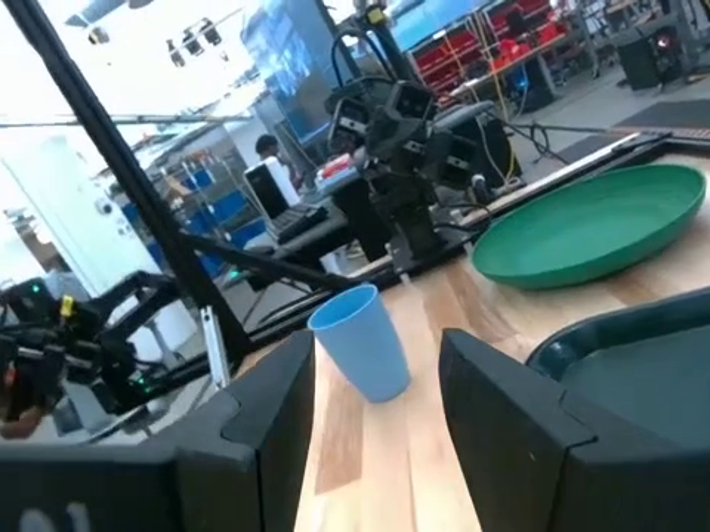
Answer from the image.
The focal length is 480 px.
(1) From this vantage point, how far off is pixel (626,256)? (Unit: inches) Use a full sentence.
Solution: Seen from the camera, pixel (626,256) lies at a depth of 18.2 inches.
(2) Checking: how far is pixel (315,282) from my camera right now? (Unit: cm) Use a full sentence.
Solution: Pixel (315,282) sits 78.3 centimeters from the camera.
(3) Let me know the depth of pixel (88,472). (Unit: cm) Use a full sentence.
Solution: Looking through the camera, pixel (88,472) is about 3.3 centimeters away.
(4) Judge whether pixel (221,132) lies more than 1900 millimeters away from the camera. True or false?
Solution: True.
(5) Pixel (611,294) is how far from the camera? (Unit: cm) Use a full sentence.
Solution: From where the picture was taken, pixel (611,294) is about 46.0 centimeters away.
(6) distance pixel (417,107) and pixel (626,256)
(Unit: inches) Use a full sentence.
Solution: The estimated distance from pixel (626,256) to pixel (417,107) is 12.0 inches.
